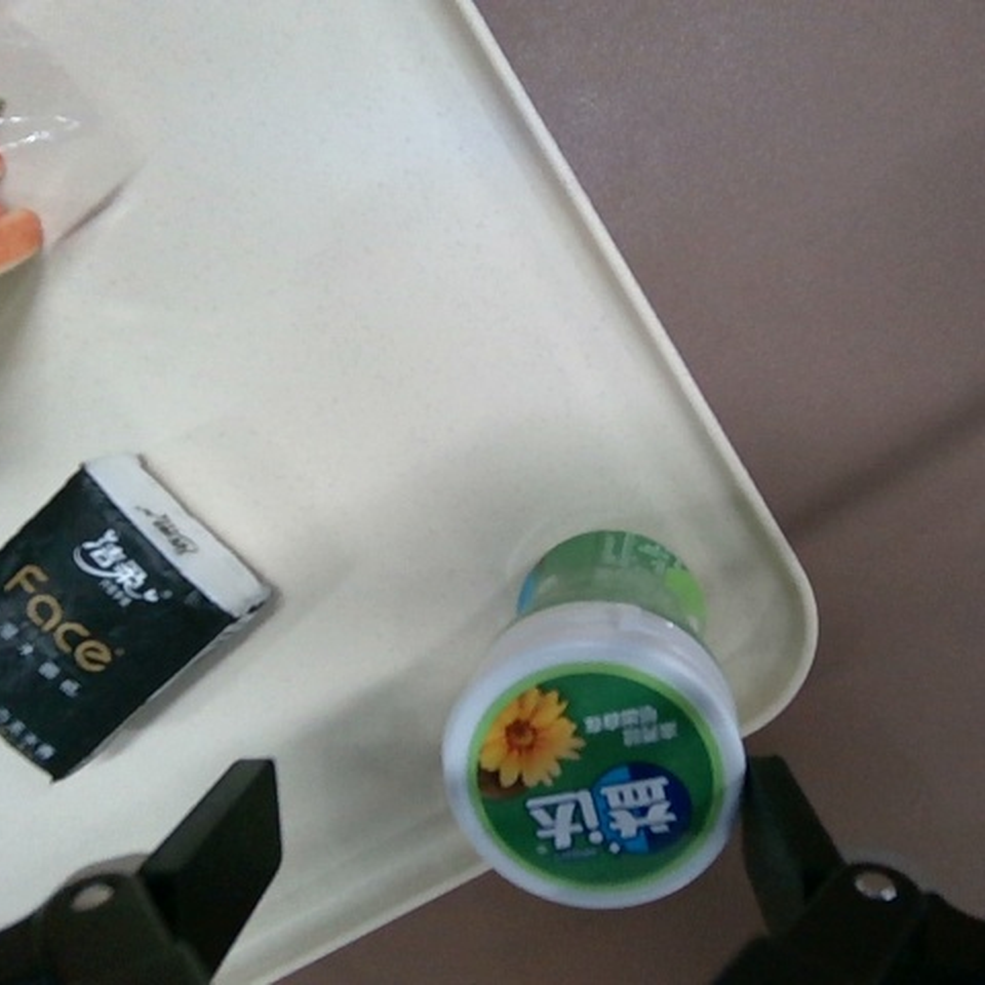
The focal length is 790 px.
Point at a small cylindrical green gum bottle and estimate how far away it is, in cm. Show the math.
Position in the image: (594, 764)
Endpoints: (441, 765), (726, 687)
Span in pixels = sqrt((726 - 441)^2 + (765 - 687)^2) = 295 px
Real span: about 5.2 cm
Depth = focal length * real span / span in pixels = 790 * 5.2 / 295 = 13.9 cm
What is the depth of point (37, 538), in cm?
19.4
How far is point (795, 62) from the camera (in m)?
0.19
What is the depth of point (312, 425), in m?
0.21
